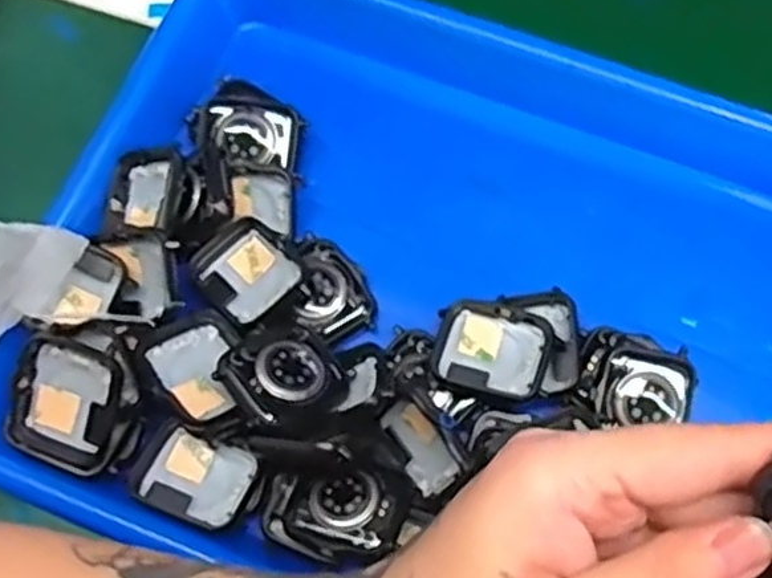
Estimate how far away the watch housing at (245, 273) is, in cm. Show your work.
Endpoints: (211, 304), (282, 239)
True size ≈ 3.8 cm
Size in pixels = sqrt((282 - 211)^2 + (304 - 239)^2) = 96 px
Focal length ≈ 860 px
Distance from the camera = focal length * true size / size in pixels = 860 * 3.8 / 96 = 34.0 cm
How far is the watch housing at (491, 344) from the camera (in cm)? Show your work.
Endpoints: (436, 336), (547, 362)
True size ≈ 4.5 cm
Size in pixels = sqrt((547 - 436)^2 + (362 - 336)^2) = 114 px
Distance from the camera = focal length * true size / size in pixels = 860 * 4.5 / 114 = 33.9 cm
